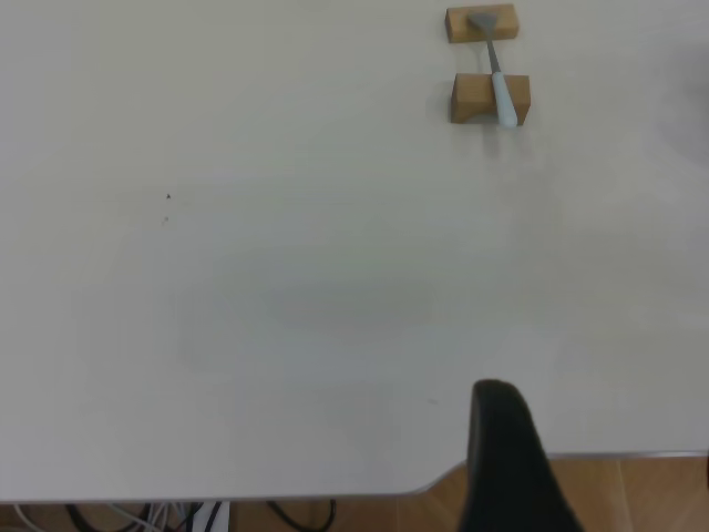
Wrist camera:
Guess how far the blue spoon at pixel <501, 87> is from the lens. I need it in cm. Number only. 54.6
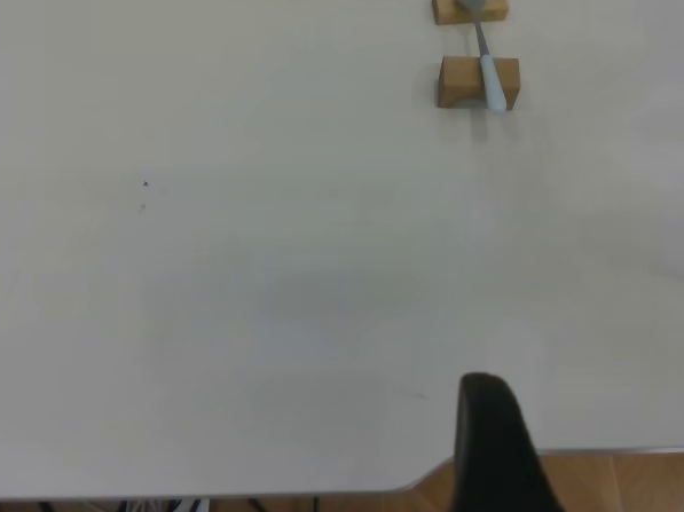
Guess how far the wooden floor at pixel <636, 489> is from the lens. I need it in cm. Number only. 135.9
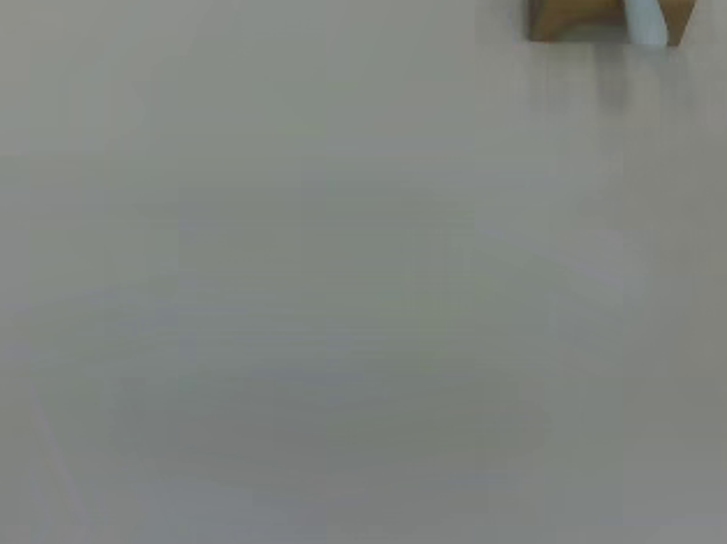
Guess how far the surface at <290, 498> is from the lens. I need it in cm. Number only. 48.6
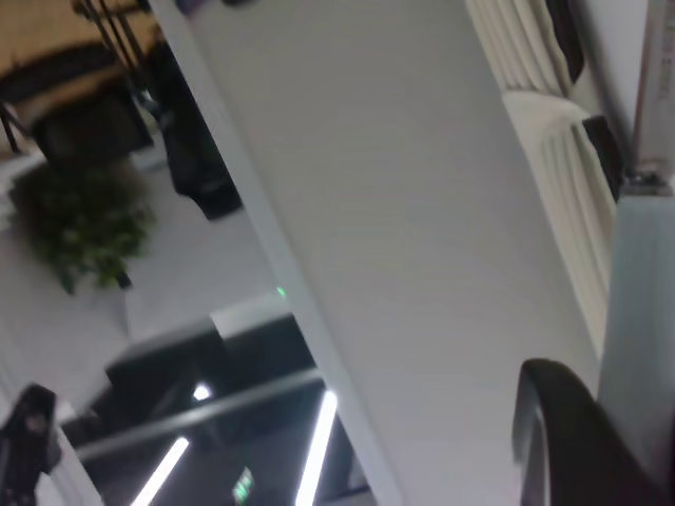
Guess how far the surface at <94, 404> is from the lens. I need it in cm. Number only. 665.7
